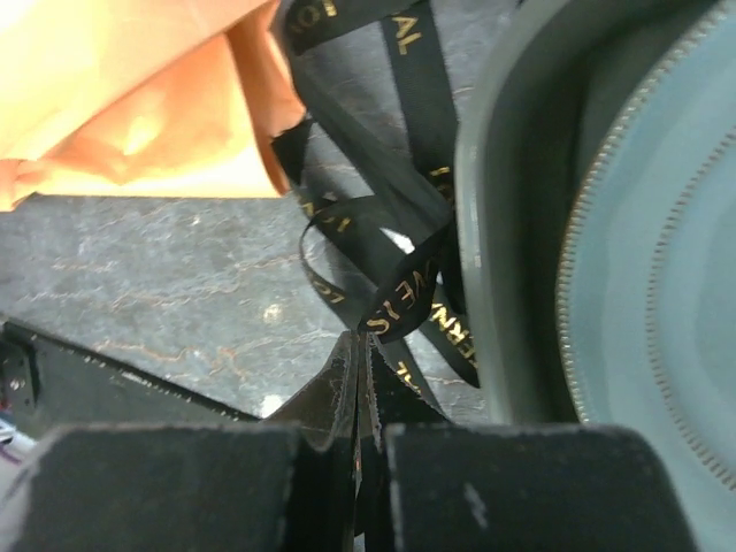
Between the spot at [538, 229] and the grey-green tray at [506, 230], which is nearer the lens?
The grey-green tray at [506, 230].
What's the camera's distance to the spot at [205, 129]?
About 23.1 cm.
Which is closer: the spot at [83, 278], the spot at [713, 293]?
The spot at [713, 293].
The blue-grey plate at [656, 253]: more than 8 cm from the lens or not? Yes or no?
Yes.
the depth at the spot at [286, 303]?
About 26.6 cm.
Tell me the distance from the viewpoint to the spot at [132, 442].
About 3.3 cm.
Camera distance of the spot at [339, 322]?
About 25.2 cm.
